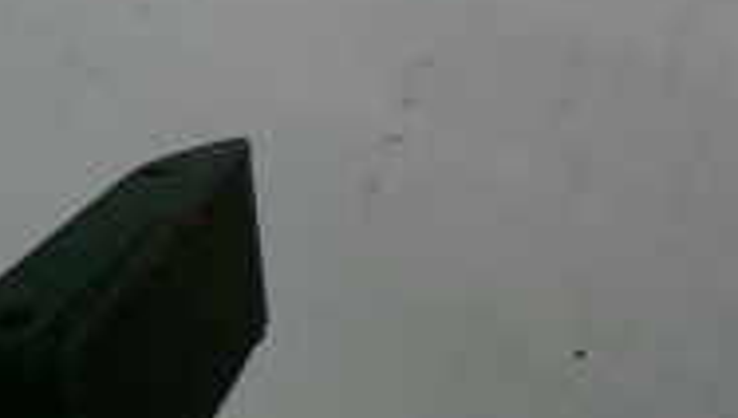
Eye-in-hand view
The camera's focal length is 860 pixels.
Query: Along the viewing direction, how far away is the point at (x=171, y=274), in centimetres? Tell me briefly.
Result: The point at (x=171, y=274) is at a depth of 8.2 centimeters.
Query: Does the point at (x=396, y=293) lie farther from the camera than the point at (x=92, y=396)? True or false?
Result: True
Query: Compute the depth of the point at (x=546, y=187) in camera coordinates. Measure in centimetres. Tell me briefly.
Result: The distance from the camera to the point at (x=546, y=187) is 18.5 centimeters.
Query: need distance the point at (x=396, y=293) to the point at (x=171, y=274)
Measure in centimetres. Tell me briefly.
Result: The 3D distance between the point at (x=396, y=293) and the point at (x=171, y=274) comes to 12.1 centimeters.
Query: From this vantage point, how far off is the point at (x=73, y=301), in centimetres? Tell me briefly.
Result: The point at (x=73, y=301) appears at a camera distance of 7.2 centimeters.
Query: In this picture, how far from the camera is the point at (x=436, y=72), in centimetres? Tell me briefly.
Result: The distance between the lens and the point at (x=436, y=72) is 19.4 centimeters.
